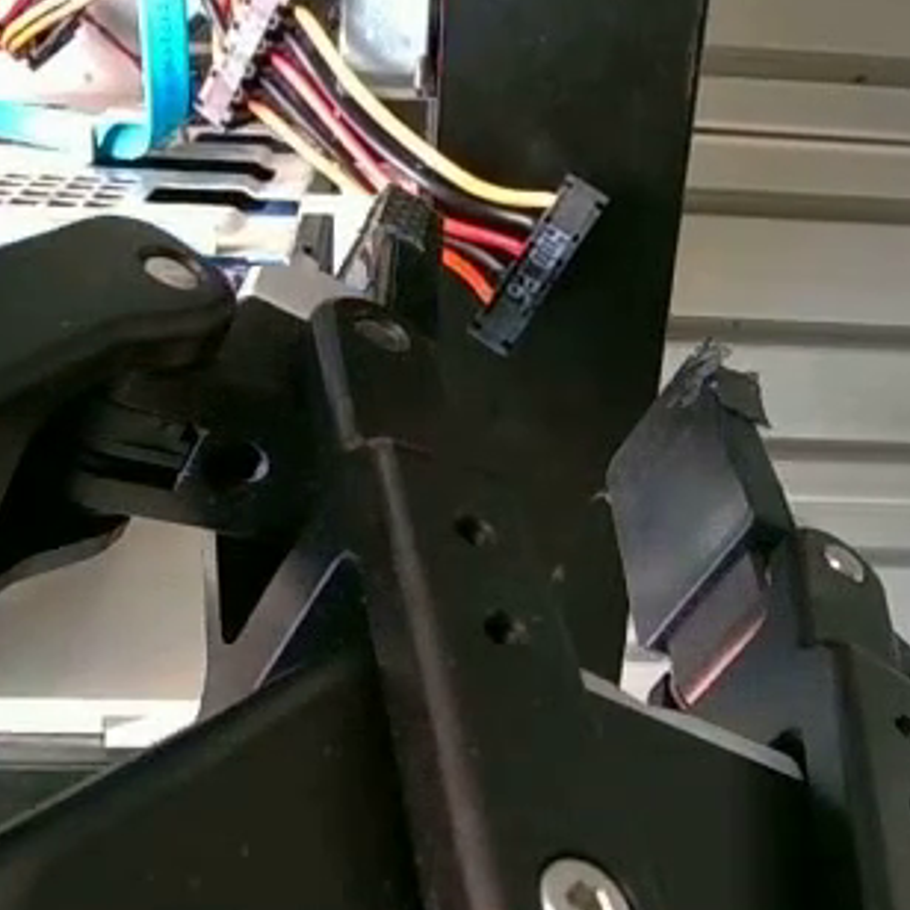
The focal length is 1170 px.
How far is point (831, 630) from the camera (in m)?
0.11
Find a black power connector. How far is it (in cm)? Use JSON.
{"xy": [548, 261], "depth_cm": 15.1}
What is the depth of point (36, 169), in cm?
22.8
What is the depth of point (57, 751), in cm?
19.9
